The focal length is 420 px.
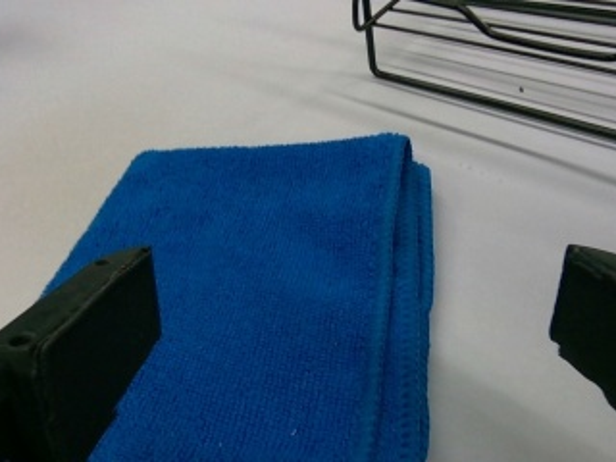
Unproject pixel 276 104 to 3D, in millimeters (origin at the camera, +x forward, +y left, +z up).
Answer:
(256, 19, 77)

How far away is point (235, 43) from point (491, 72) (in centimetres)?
18.7

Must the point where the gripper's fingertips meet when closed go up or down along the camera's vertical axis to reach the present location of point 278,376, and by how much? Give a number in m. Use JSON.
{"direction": "down", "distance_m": 0.042}

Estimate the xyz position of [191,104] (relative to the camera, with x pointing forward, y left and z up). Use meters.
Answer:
(0.275, 0.076, 0.083)

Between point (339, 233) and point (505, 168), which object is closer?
point (339, 233)

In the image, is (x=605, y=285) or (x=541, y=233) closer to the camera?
(x=605, y=285)

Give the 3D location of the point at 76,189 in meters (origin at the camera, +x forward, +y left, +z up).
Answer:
(0.242, 0.133, 0.024)

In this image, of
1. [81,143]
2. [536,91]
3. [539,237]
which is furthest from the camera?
[81,143]

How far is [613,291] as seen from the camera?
2.83 inches

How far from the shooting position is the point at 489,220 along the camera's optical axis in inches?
6.88

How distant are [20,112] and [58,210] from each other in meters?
0.136

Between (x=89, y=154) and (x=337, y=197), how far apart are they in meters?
0.173

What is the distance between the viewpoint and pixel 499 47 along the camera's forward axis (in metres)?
0.251

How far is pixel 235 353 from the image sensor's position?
146 mm

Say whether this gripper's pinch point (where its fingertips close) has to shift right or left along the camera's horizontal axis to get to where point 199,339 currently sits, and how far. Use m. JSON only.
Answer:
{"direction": "left", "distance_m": 0.050}

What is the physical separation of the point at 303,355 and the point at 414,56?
0.206 m

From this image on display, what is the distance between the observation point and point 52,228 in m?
0.224

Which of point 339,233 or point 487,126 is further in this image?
point 487,126

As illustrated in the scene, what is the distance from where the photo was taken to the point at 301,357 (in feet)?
0.461

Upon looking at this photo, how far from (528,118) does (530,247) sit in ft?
0.268

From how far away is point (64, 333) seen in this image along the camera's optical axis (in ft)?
0.204

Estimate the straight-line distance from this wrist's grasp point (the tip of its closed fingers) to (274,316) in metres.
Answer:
0.052

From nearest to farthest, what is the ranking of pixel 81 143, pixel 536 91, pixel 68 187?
pixel 536 91
pixel 68 187
pixel 81 143

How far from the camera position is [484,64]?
0.799 feet

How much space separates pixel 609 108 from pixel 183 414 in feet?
0.765

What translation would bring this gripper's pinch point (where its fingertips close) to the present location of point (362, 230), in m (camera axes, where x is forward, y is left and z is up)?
(0.052, -0.011, 0.007)

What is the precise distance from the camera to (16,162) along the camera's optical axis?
271 millimetres
